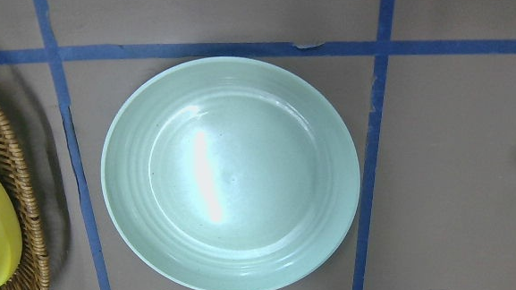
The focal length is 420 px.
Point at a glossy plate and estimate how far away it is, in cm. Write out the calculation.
Location: (232, 178)
Edges: (101, 175), (359, 175)
Span in pixels = 359 - 101 = 258 px
Physical span: about 19.2 cm
Depth = focal length * physical span / span in pixels = 420 * 19.2 / 258 = 31.3 cm
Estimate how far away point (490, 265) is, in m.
0.38
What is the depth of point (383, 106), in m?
0.31
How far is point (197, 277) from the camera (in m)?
0.36
